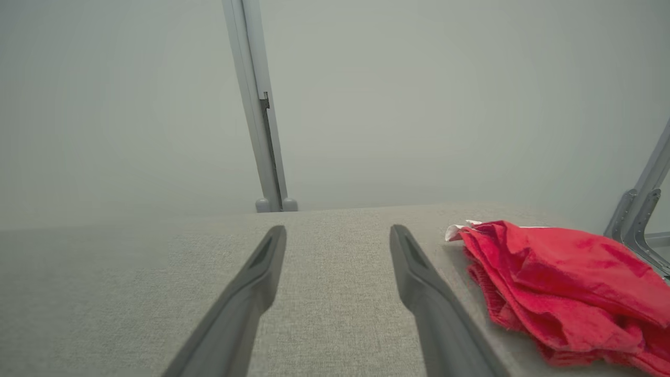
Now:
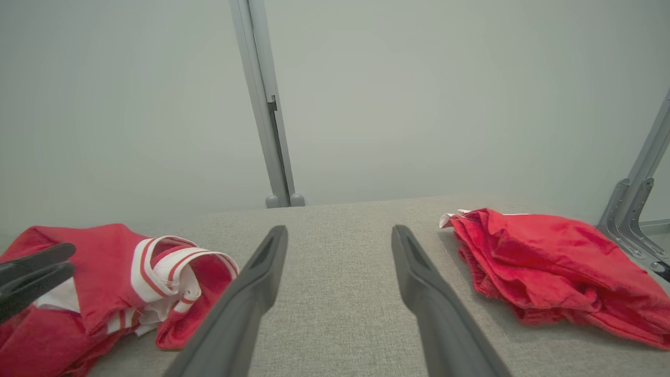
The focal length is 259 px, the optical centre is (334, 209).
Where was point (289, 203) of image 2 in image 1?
[281, 207]
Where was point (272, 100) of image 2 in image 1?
[264, 97]
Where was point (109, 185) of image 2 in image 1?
[89, 184]
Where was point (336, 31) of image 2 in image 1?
[334, 26]
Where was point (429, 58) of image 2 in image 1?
[432, 58]
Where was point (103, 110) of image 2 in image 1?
[84, 103]
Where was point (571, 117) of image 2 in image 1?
[578, 124]
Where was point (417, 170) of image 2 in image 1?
[416, 175]
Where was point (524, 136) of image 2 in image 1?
[528, 143]
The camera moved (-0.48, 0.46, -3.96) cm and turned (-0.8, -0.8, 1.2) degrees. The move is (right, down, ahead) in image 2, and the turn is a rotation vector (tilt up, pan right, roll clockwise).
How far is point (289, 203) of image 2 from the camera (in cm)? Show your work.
Match in image 1: (281, 207)
Lens distortion: small
Without the rotation = (281, 207) rotated by (0.8, 0.8, -1.2) degrees = (285, 204)
Disparity in x = 285 - 289 = -4 px, too small to triangulate
Depth by eye ~ 78.1 cm
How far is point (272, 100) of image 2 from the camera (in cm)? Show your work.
Match in image 1: (264, 97)
Lens distortion: small
Without the rotation = (264, 97) rotated by (0.8, 0.8, -1.2) degrees = (265, 95)
Disparity in x = 265 - 272 = -7 px, too small to triangulate
Depth by eye ~ 62.4 cm
